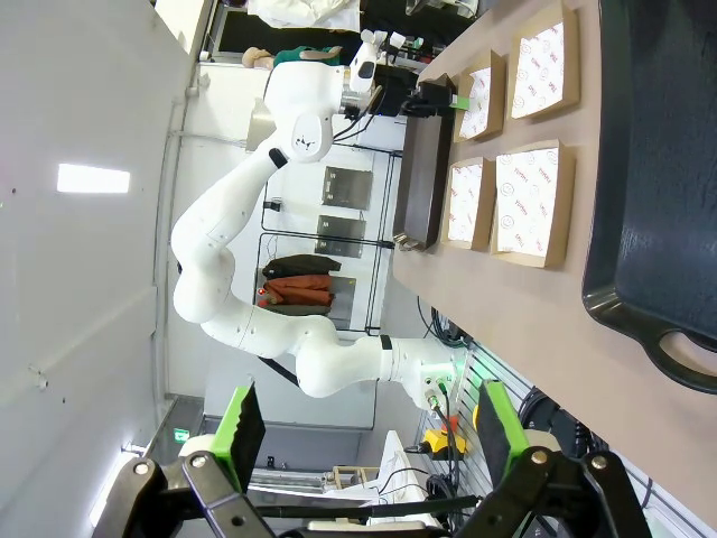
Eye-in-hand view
**Question:** Tell me the distance from the camera to the point at (120, 252). [m] Leave out the unit.
**Answer:** 3.04

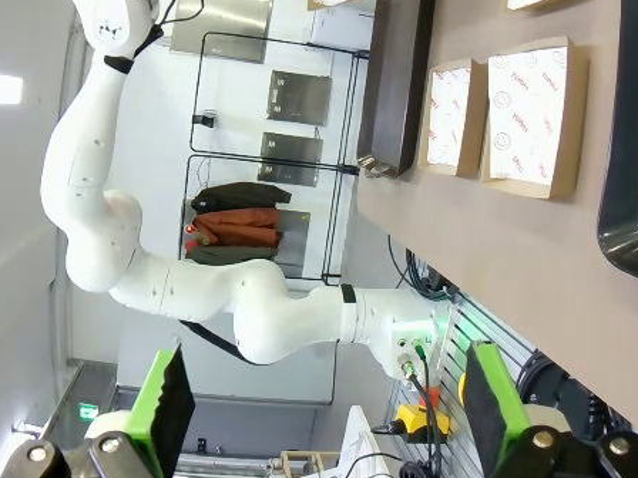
**Question:** Tell me the distance from the camera to the point at (2, 100). [m] Leave out the unit.
**Answer:** 2.73

